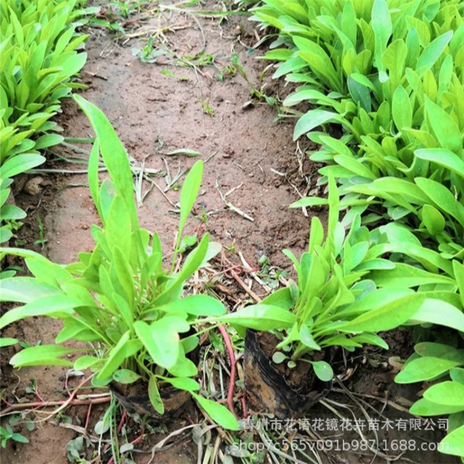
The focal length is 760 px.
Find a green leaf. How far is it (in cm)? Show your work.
Position in the image: (112, 155)
Opposite edges: (79, 96), (137, 228)
Apparent size = sqrt((137 - 79)^2 + (228 - 96)^2) = 144 px
Real size: about 15.8 cm
Distance = focal length * real size / apparent size = 760 * 15.8 / 144 = 83.4 cm
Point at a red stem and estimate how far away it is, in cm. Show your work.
Position in the image: (232, 370)
Opposite edges: (223, 325), (236, 417)
Apparent size = sqrt((236 - 223)^2 + (417 - 325)^2) = 93 px
Real size: about 11.2 cm
Distance = focal length * real size / apparent size = 760 * 11.2 / 93 = 91.5 cm
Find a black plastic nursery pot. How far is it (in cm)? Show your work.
Position in the image: (277, 384)
Opposite edges: (244, 359), (312, 406)
Apparent size = sqrt((312 - 244)^2 + (406 - 359)^2) = 83 px
Real size: about 9.5 cm
Distance = focal length * real size / apparent size = 760 * 9.5 / 83 = 87.0 cm
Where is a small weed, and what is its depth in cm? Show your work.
Position in the image: (148, 52)
Opposite edges: (132, 53), (165, 51)
Apparent size = sqrt((165 - 132)^2 + (53 - 51)^2) = 33 px
Real size: about 6.2 cm
Distance = focal length * real size / apparent size = 760 * 6.2 / 33 = 142.8 cm
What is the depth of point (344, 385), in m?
0.935
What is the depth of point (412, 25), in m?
1.089
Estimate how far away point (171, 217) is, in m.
1.142
